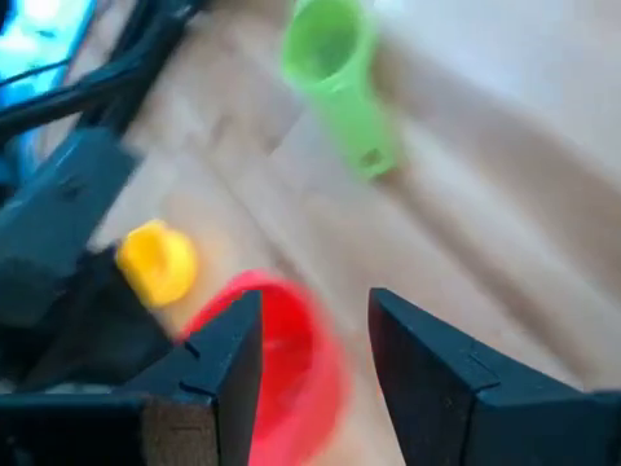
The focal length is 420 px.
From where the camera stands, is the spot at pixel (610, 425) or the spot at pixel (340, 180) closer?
the spot at pixel (610, 425)
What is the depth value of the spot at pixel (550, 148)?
24.3 centimeters
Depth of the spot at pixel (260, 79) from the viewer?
36.1 centimeters
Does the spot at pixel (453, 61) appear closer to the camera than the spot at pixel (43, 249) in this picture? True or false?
false
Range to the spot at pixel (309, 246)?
32.2 centimeters
